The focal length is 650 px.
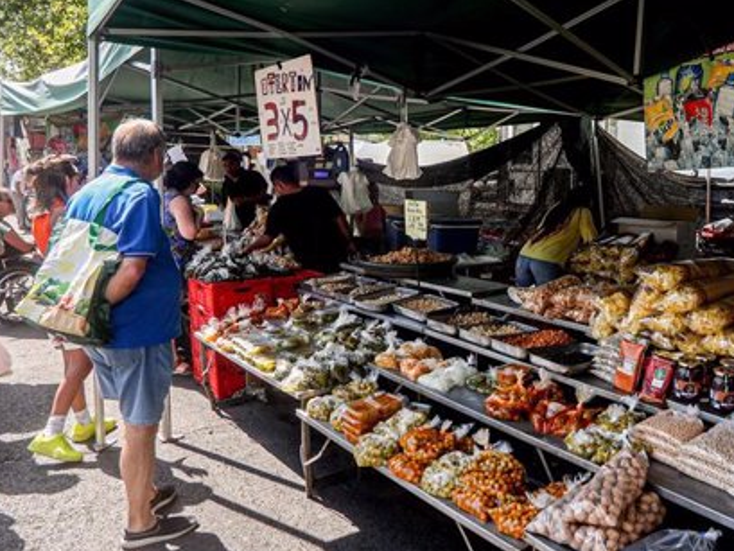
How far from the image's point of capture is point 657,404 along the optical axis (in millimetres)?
2899

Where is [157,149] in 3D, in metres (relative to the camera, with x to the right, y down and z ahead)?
(-1.11, -0.67, 3.68)

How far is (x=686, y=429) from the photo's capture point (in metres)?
2.64

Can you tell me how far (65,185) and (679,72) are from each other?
613 centimetres

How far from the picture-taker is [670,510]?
312 centimetres

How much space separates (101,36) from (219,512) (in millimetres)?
3390

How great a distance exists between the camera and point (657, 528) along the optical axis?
2.44 m

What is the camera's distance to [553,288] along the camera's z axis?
4044mm

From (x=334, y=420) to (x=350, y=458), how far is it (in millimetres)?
927

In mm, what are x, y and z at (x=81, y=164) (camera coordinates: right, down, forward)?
(-5932, -2297, 14531)

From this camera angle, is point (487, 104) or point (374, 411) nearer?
point (374, 411)

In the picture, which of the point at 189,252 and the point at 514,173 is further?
the point at 514,173

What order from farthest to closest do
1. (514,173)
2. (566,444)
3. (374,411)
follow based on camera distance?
(514,173) → (374,411) → (566,444)

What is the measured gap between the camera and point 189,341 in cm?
743

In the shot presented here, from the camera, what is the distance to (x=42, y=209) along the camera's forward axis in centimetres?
721

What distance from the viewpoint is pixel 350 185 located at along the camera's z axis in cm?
884

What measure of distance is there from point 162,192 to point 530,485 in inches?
154

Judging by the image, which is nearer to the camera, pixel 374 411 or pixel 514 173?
pixel 374 411

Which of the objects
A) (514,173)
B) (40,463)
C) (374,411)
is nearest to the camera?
(374,411)

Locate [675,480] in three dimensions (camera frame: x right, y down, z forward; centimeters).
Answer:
(128, 85, 251)

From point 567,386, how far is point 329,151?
332 inches

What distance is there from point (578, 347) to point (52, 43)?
68.4ft

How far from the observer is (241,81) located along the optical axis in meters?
9.71
